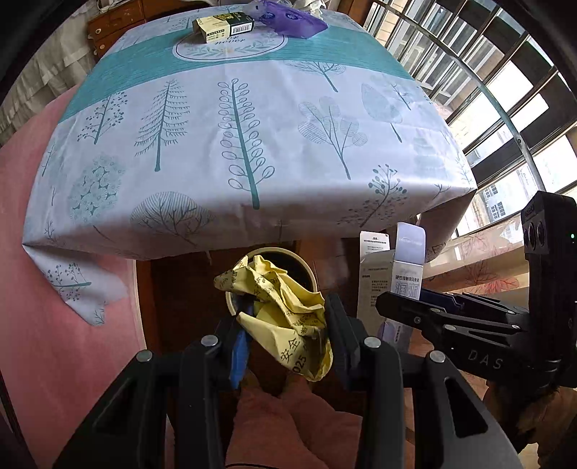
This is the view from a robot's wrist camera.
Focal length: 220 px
Tell me the distance from the camera to the table at <245, 126>. ~19.7 cm.
Locate a crumpled yellow paper with one point. <284, 307>
Which lies at the greater depth: pixel <383, 89> or the round yellow-rimmed trash bin at <307, 267>? The round yellow-rimmed trash bin at <307, 267>.
